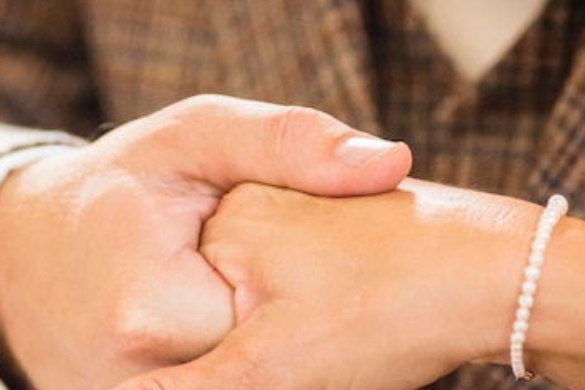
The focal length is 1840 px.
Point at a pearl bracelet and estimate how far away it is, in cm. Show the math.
Pixel: (532, 281)
Edge pixels: (515, 377), (553, 195)
Apparent size = sqrt((553 - 515)^2 + (377 - 195)^2) = 186 px
True size: about 5.7 cm
Depth = focal length * true size / apparent size = 1840 * 5.7 / 186 = 56.4 cm
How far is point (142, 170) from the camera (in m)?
0.615
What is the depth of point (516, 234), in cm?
56.9
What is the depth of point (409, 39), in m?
0.717
